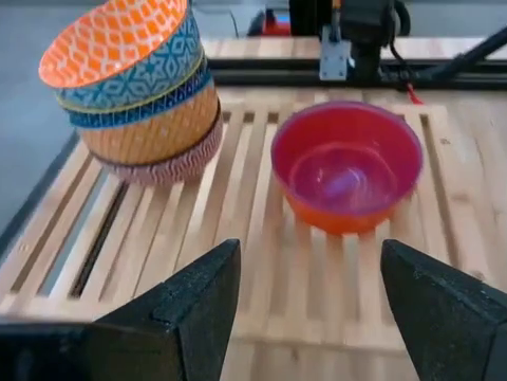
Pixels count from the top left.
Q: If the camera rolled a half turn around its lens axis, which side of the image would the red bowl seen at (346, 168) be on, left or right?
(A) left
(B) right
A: A
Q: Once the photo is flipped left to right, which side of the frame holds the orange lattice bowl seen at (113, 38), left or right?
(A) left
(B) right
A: B
